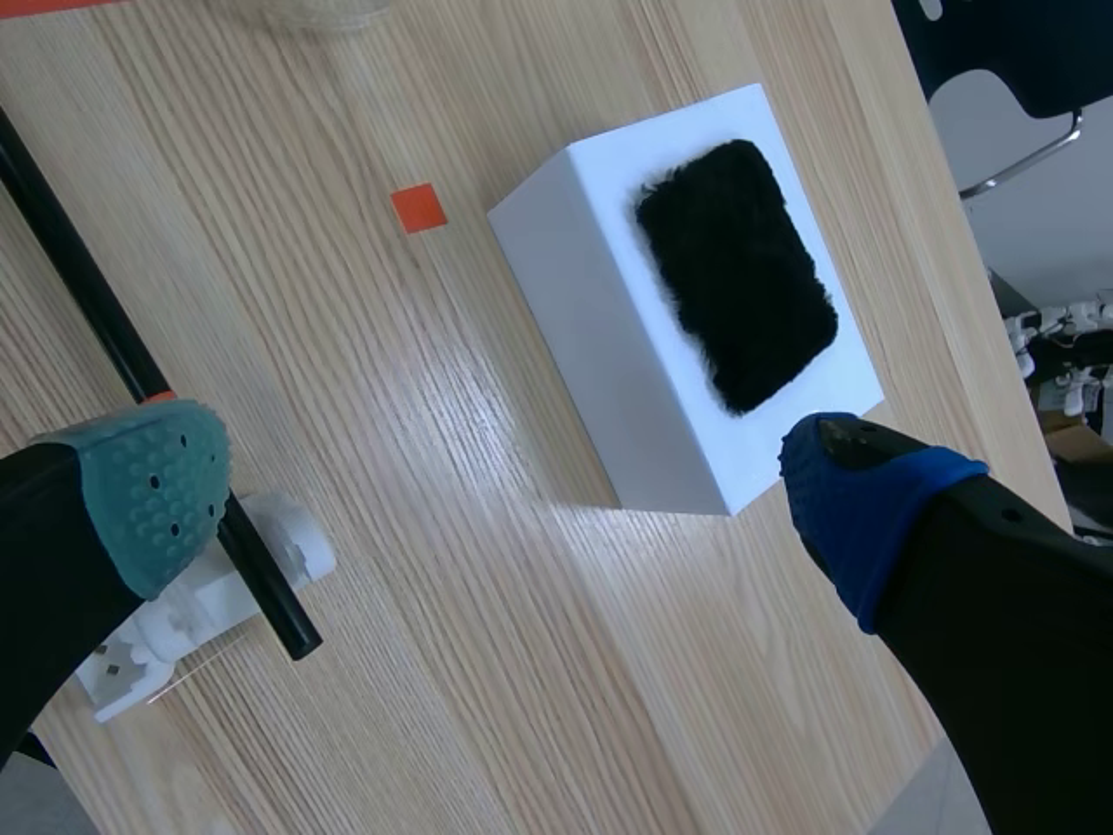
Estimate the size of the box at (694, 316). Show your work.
Physical size: about 15.1 cm
Edges: (615, 130), (768, 487)
Size in the image = sqrt((768 - 615)^2 + (487 - 130)^2) = 388 px
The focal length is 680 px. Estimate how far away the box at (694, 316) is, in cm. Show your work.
Distance = focal length * physical size / size in the image = 680 * 15.1 / 388 = 26.5 cm
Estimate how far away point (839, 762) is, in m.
0.394
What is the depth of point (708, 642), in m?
0.355
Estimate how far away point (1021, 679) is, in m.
0.070
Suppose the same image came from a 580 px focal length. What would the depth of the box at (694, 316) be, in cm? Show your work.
Distance = focal length * physical size / size in the image = 580 * 15.1 / 388 = 22.6 cm
